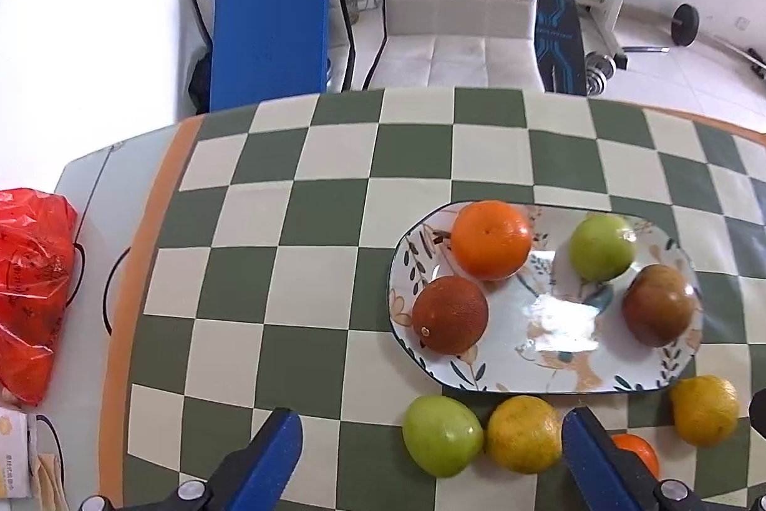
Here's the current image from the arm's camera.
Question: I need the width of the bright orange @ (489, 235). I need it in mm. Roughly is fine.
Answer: 60

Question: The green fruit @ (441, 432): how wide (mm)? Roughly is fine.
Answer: 57

